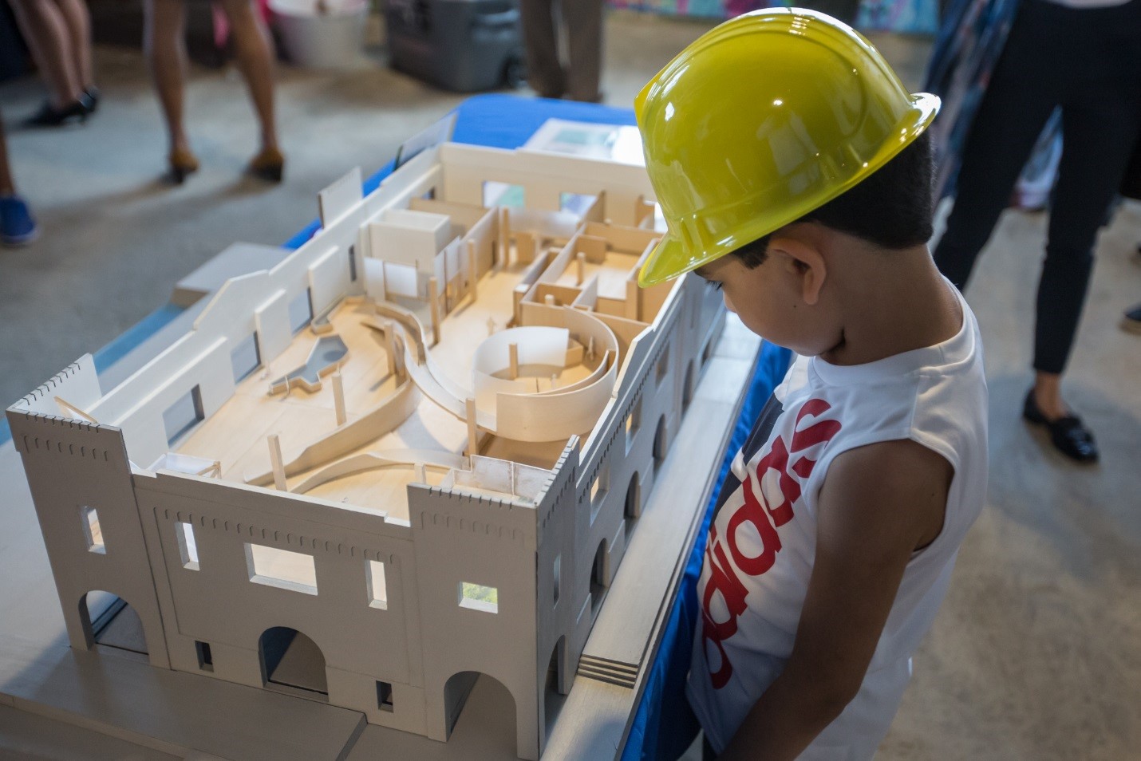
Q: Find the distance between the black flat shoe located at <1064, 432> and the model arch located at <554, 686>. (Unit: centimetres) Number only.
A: 169.8
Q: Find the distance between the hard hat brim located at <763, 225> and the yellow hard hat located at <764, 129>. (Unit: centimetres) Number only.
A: 7.5
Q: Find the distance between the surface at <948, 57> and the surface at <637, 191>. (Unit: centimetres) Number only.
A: 61.3
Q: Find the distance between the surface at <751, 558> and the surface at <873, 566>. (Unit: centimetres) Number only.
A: 22.9
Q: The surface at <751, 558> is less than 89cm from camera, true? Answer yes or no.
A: no
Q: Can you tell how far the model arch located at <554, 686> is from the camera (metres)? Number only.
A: 1.515
